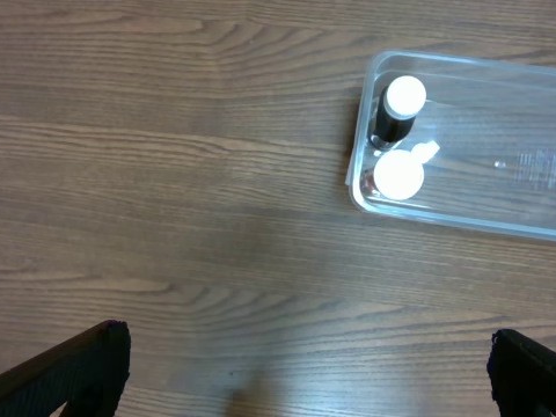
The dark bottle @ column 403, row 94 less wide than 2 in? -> Yes
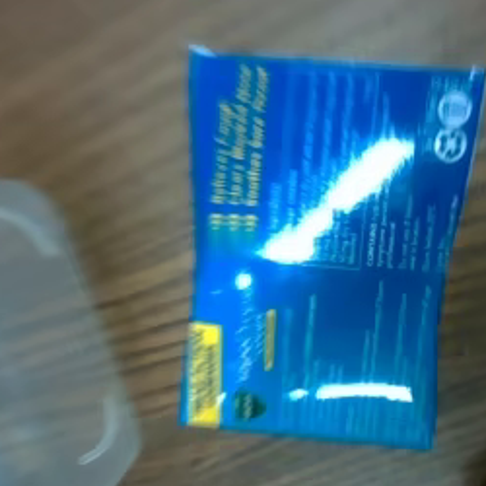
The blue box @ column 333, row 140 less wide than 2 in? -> No
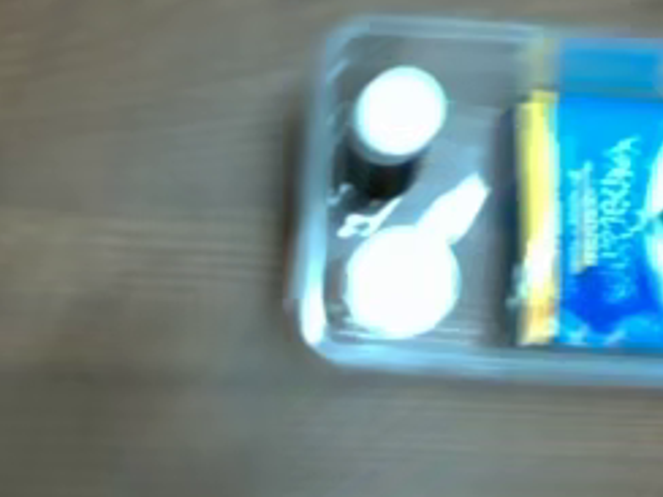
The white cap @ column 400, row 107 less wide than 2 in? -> Yes
